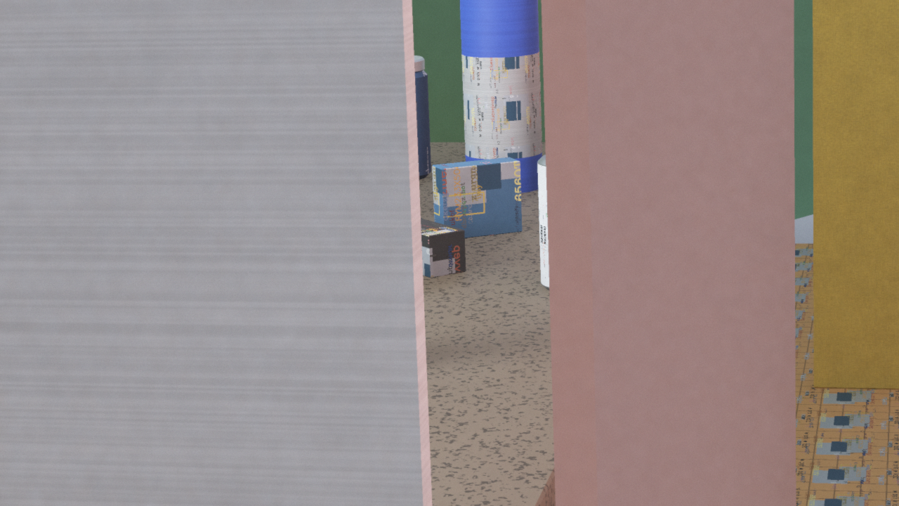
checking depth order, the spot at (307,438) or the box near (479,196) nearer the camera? the spot at (307,438)
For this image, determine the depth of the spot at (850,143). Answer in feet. 16.4 feet
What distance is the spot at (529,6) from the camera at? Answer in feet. 8.2 feet
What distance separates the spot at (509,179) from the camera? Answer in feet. 7.6 feet
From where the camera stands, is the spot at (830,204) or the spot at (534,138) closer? the spot at (534,138)
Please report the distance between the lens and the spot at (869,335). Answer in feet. 16.7 feet
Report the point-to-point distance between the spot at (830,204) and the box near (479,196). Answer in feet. 9.4 feet
